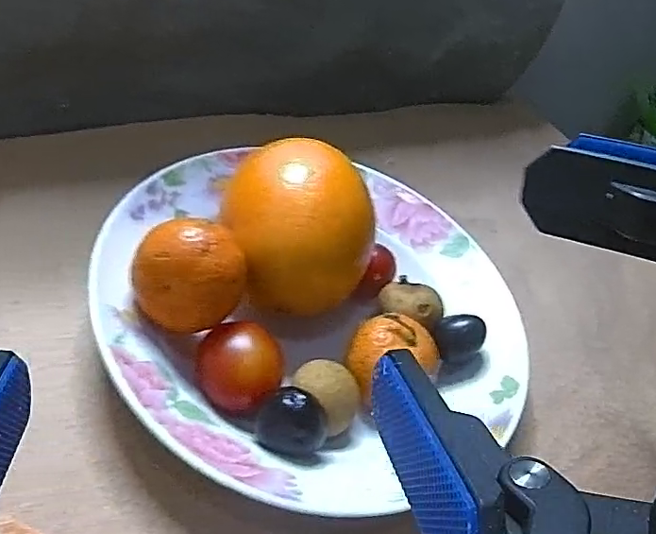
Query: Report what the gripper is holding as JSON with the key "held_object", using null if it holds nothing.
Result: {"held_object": null}
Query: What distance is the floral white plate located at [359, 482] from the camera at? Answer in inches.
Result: about 7.2 in
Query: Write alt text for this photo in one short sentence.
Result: Blue-padded gripper fingers reach around a floral plate of assorted round fruits on a tan surface.
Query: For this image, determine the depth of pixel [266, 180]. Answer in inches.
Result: about 8.4 in
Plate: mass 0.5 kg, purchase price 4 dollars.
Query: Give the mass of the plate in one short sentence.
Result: The plate has a mass of 0.5 kg.
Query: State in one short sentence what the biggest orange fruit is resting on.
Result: The biggest orange fruit is resting on a white plate with a floral pattern.
